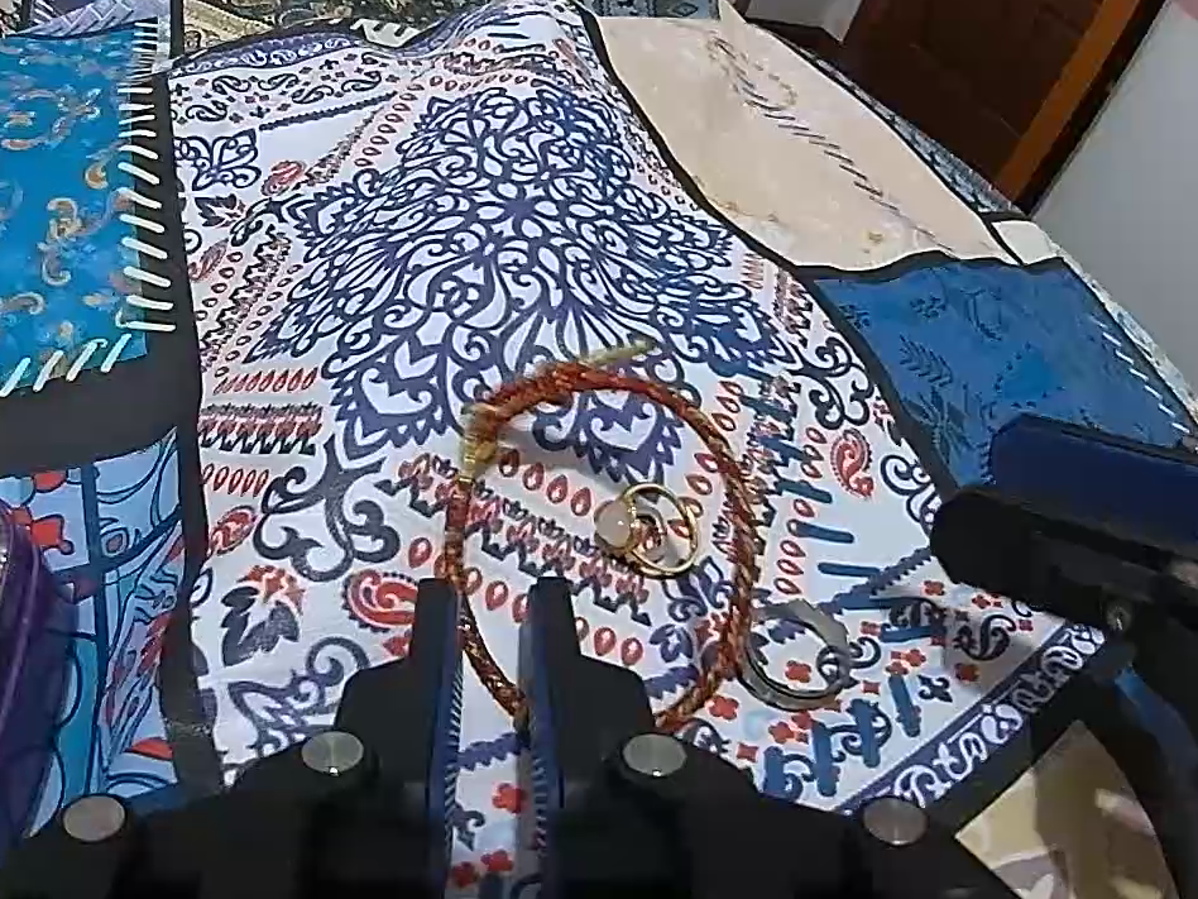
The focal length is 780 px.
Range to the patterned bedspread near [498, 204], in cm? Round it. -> Estimated at 18 centimetres.
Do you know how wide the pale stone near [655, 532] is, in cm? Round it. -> About 2 centimetres, judging by the image.
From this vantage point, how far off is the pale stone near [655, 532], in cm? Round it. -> Approximately 15 centimetres.
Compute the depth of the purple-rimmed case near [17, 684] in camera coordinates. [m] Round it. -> 0.11 metres or so.
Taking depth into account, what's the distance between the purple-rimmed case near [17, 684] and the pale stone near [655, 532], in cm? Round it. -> Roughly 12 centimetres.
